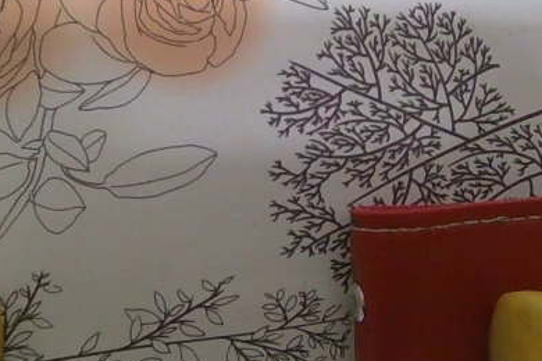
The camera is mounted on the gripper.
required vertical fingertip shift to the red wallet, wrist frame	0.009 m up
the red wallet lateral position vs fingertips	0.028 m to the right
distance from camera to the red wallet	0.091 m
